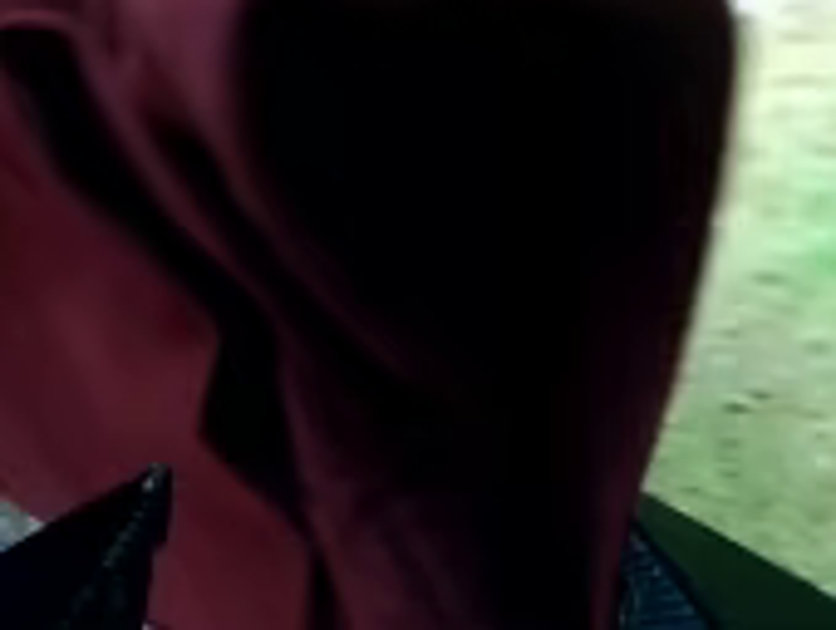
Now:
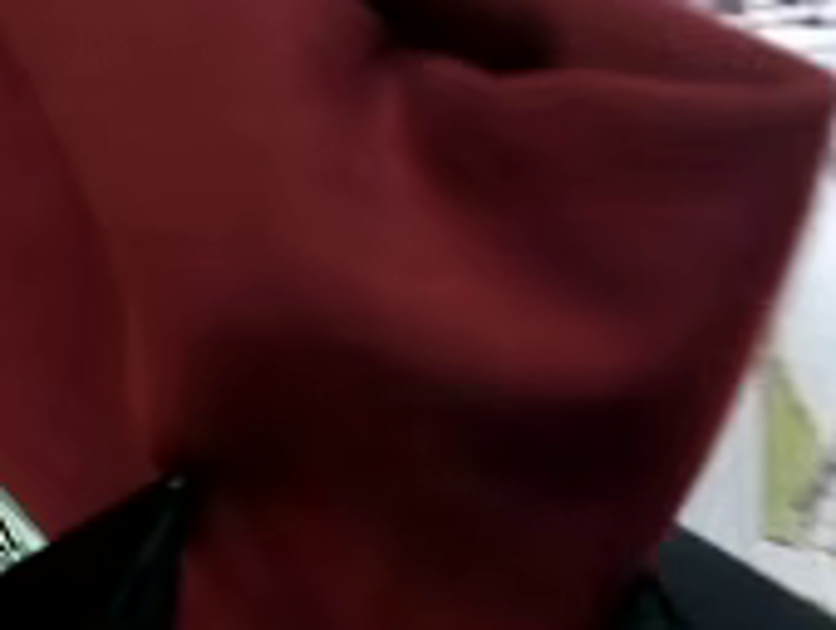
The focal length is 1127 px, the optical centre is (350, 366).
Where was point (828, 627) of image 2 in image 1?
on the gripper
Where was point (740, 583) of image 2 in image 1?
on the gripper
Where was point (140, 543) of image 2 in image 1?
on the gripper
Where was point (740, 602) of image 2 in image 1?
on the gripper
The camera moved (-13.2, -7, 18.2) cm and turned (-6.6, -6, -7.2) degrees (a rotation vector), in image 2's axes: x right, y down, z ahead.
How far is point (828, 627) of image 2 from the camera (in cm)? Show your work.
Same point in image 1: it moves with the camera, so can't triangulate
Depth by eye ~ 11.6 cm
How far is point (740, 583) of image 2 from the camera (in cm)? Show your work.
Same point in image 1: it moves with the camera, so can't triangulate
Depth by eye ~ 12.6 cm
